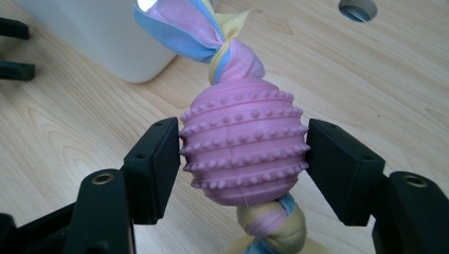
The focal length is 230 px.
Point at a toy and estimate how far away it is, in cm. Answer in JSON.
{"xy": [241, 133], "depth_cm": 7.8}
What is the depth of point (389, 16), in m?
0.298
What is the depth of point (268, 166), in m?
0.079
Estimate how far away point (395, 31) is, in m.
0.288
